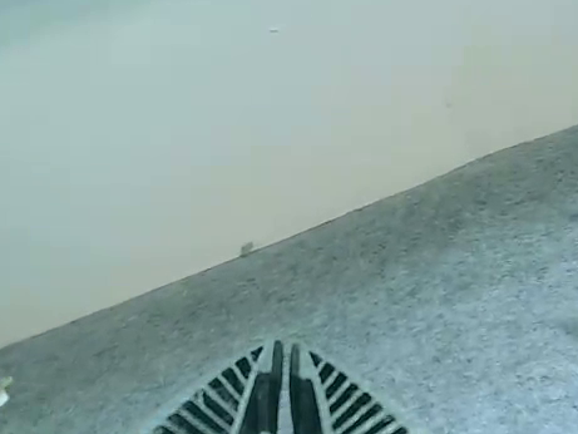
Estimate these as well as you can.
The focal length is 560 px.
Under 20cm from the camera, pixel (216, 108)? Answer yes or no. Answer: no
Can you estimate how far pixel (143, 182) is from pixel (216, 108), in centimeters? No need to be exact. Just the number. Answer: 8
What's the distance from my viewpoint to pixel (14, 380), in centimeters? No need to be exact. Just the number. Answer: 42
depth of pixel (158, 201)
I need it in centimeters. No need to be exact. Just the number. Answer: 44
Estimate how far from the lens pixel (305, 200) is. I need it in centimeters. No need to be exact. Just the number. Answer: 46
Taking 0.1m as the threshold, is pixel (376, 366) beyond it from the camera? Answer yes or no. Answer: yes
